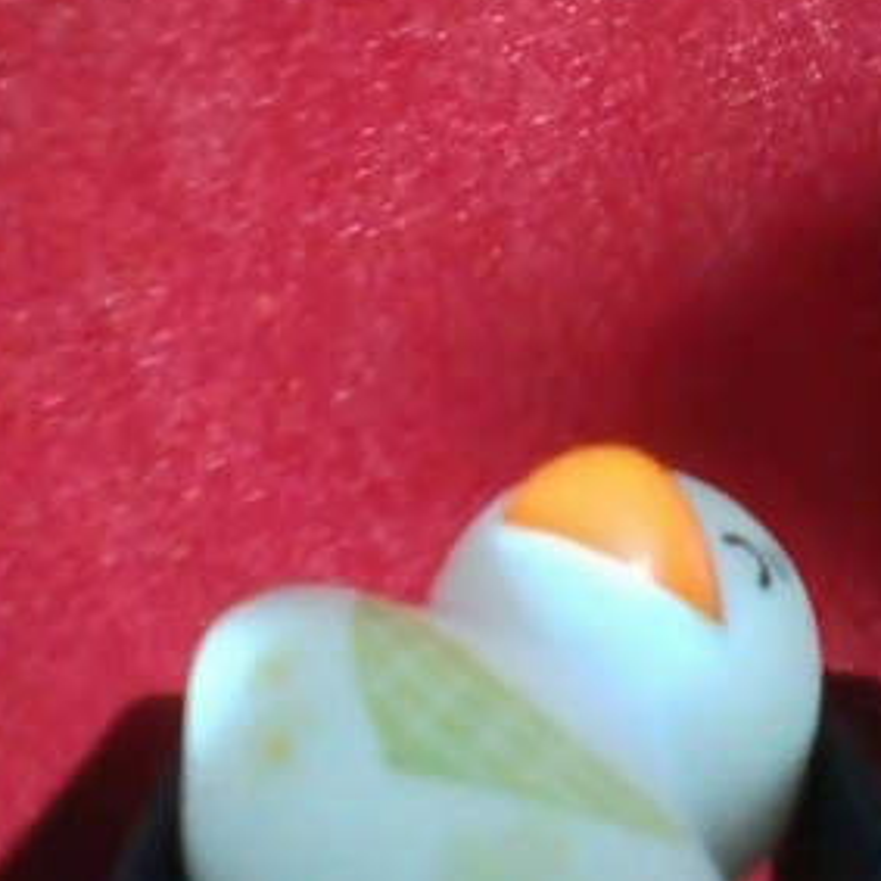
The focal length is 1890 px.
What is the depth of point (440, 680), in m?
0.098
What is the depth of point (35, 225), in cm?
18.6
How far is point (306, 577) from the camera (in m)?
0.194
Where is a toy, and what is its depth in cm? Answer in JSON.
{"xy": [477, 810], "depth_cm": 9.3}
